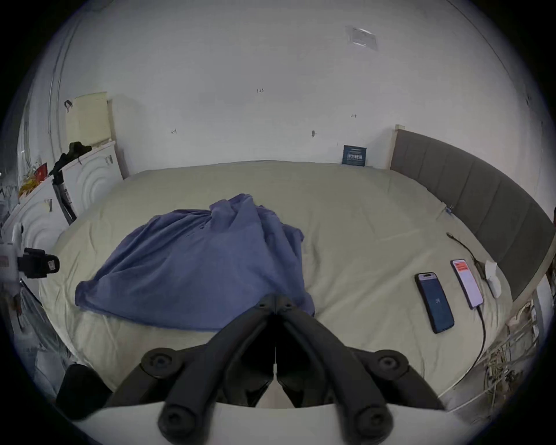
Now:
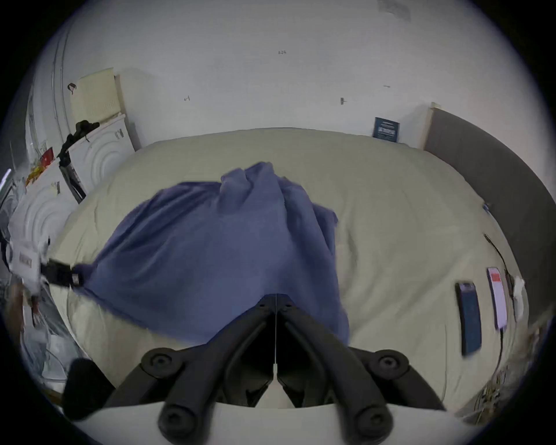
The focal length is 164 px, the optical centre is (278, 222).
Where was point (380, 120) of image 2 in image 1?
[349, 147]
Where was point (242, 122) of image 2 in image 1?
[224, 155]
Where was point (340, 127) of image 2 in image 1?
[312, 157]
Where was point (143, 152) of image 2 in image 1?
[132, 180]
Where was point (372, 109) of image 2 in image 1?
[340, 138]
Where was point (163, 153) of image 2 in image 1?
[153, 183]
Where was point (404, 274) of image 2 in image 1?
[362, 272]
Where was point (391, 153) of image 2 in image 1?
[356, 176]
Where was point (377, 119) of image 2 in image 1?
[345, 147]
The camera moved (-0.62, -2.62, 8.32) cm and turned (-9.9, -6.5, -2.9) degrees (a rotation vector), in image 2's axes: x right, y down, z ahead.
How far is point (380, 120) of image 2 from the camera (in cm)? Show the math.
Same point in image 1: (349, 147)
Lens distortion: too large to triangulate
Estimated depth ~ 75.0 cm
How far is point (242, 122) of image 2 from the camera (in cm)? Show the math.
Same point in image 1: (224, 155)
Lens distortion: too large to triangulate
Estimated depth ~ 90.7 cm
